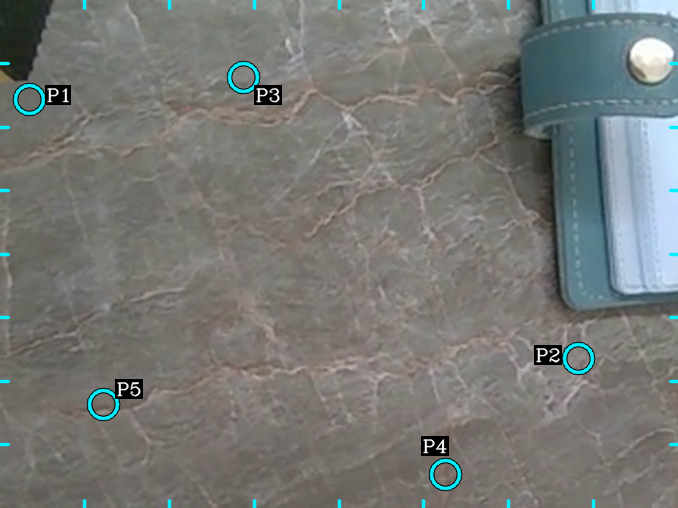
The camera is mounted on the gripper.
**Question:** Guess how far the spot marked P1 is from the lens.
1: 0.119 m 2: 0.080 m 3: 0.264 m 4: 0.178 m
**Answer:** 4

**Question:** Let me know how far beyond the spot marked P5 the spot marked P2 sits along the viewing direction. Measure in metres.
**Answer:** 0.031 m

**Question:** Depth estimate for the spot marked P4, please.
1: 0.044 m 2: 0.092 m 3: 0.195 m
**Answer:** 3

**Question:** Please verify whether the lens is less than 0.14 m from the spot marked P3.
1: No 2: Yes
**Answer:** 1

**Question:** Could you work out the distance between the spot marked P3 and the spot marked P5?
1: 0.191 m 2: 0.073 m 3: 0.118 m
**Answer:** 2

